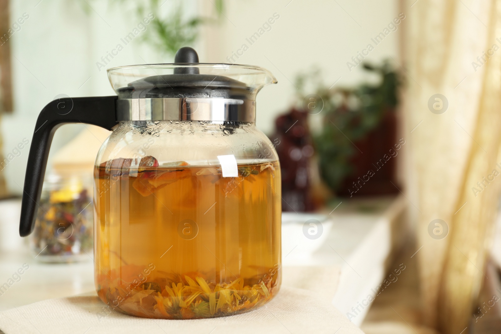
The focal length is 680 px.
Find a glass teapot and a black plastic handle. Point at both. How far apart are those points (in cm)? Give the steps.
Glass teapot: at (176, 189), depth ≈ 46.4 cm
Black plastic handle: at (44, 139), depth ≈ 51.7 cm
Offset in the image plane ≈ 11.2 cm
Depth offset = 51.7 - 46.4 = 5.3 cm
Straight-line distance = sqrt(offset in the image plane^2 + depth offset^2) = sqrt(11.2^2 + 5.3^2) = 12.4 cm
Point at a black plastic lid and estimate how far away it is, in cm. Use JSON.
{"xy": [186, 82], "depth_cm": 47.4}
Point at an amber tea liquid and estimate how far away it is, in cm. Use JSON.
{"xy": [186, 238], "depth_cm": 46.5}
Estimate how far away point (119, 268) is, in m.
0.478
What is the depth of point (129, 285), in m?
0.471
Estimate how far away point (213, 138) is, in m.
0.488
